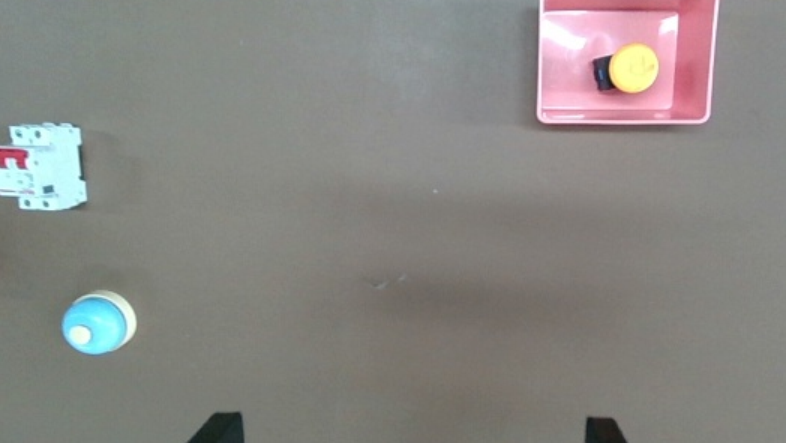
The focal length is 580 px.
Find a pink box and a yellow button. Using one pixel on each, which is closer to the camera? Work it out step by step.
Pink box: pixel (585, 21), depth ~ 53.7 cm
Yellow button: pixel (632, 68), depth ~ 46.0 cm
Compare the depths: 46.0 < 53.7
Closer to the camera: yellow button
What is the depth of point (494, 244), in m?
0.583
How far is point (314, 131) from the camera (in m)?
0.563
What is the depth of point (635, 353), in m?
0.604
